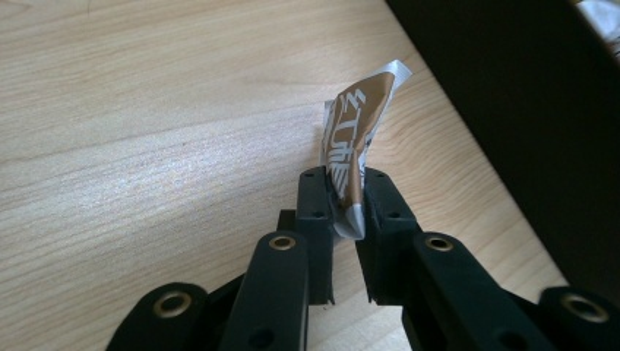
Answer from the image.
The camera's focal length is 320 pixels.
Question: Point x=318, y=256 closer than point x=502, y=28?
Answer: Yes

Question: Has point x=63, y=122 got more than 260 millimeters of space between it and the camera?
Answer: No

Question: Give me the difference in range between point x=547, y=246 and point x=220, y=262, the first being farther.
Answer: 33 millimeters

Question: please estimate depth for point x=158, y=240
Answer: 110 millimeters

